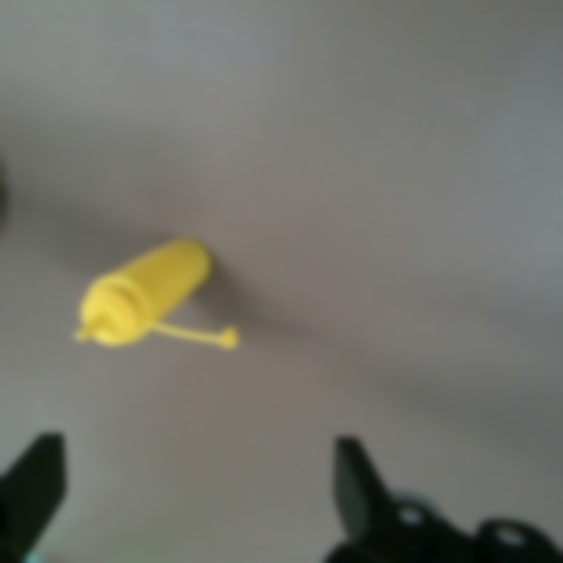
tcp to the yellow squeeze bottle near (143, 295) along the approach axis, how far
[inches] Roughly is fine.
Around 6 in
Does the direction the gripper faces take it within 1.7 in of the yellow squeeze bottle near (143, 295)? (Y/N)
N
